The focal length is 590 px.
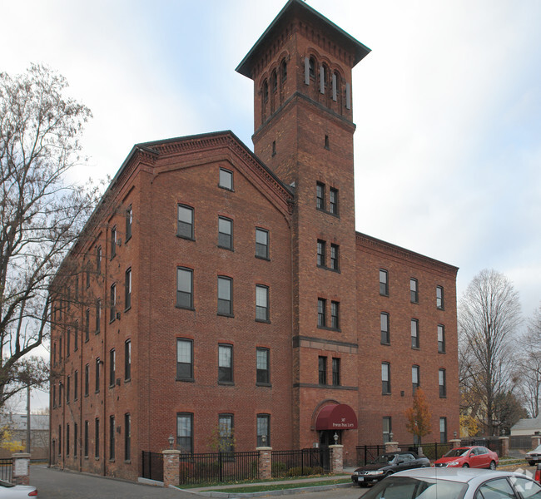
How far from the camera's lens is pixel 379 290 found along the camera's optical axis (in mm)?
39094

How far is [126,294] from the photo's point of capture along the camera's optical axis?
93.9 feet

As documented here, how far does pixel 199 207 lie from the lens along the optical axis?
2956 cm

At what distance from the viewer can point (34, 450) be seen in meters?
67.1

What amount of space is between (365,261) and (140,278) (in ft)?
55.6

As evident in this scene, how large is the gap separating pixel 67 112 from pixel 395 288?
25262mm

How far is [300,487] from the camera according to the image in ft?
73.0

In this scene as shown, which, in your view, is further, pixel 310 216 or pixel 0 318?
pixel 310 216

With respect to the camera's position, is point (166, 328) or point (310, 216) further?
point (310, 216)

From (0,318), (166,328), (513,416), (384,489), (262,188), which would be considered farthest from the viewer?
(513,416)

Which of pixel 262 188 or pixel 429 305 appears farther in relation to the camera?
pixel 429 305

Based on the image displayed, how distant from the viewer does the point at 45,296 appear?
22.5 m

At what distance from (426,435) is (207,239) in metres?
21.5

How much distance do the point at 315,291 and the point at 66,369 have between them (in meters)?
20.0

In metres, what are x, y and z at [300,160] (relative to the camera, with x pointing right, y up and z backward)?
(1.70, 5.09, -34.03)

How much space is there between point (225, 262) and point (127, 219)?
5.31m

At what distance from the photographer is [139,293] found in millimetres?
26641

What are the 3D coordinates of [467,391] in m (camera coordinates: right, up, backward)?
(22.55, -16.26, -67.94)

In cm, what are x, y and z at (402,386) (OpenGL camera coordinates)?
(875, -908, -3931)

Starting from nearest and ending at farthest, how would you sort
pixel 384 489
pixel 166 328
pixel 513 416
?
pixel 384 489 → pixel 166 328 → pixel 513 416

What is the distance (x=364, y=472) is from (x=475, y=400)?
148 ft

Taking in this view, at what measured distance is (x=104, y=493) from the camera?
21.0 meters

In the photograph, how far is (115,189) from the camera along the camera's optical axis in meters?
31.1
